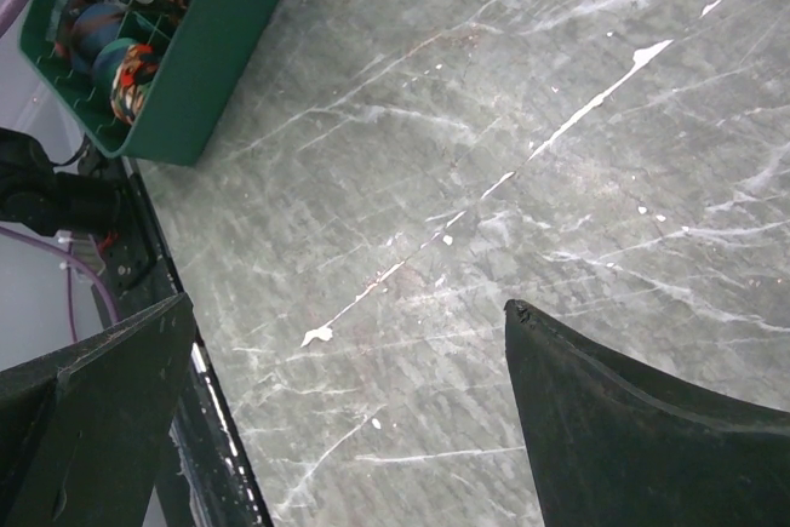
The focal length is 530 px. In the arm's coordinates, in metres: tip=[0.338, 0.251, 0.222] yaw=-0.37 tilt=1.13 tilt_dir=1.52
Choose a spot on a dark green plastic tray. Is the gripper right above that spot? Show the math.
Dark green plastic tray: at (211, 44)
Where the gripper would land: (551, 322)
Offset right in the image ≈ -0.266 m
Offset up in the image ≈ 0.246 m
Image right, in the arm's axes = (cos(yaw), sin(yaw)) = (cos(-0.37), sin(-0.37)) = (0.932, -0.362)
Image up, in the arm's axes = (-sin(yaw), cos(yaw)) = (0.362, 0.932)
Move = offset right × image right + offset up × image up = -0.266 × (0.932, -0.362) + 0.246 × (0.362, 0.932) = (-0.159, 0.326) m
New position = tip + move = (0.338, 0.251) + (-0.159, 0.326) = (0.179, 0.577) m
Length of the move = √((-0.159)² + 0.326²) = 0.363 m
Lined up (within 0.02 m)? 0.363 ≥ 0.02, so no
